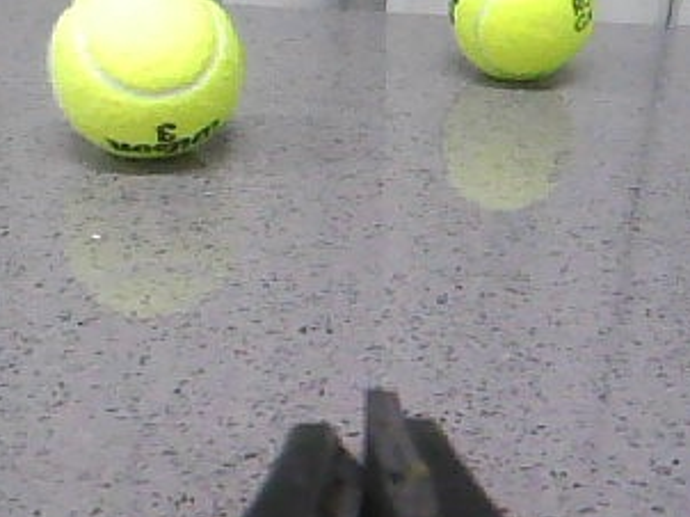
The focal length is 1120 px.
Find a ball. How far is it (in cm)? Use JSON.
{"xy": [145, 56], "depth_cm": 37.4}
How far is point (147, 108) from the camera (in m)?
0.38
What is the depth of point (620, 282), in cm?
33.9
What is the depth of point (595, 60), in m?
0.56
